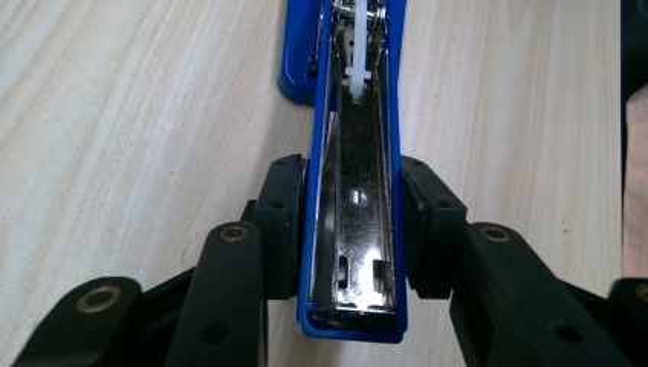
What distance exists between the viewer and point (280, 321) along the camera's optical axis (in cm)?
11.6

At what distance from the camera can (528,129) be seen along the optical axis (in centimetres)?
15.7

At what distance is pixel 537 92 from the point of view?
0.536 ft

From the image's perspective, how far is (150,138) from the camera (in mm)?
124

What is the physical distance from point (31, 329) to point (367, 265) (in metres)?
0.11

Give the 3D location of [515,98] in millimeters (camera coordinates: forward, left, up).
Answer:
(160, -93, 41)

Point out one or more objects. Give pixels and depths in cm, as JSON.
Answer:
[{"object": "white pusher", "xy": [359, 78], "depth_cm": 9.5}]

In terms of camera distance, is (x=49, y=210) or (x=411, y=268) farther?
(x=49, y=210)

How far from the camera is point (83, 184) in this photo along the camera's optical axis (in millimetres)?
116

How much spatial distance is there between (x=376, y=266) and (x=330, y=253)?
1.2 centimetres

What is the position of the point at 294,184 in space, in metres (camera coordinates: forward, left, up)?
(0.084, 0.008, 0.000)

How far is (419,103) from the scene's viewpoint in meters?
0.15

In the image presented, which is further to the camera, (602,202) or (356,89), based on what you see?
(602,202)

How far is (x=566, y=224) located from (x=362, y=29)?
0.13 metres

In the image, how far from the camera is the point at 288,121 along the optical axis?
0.14m

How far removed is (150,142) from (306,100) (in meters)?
0.06

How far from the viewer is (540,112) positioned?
0.16 metres

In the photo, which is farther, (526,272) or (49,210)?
(49,210)
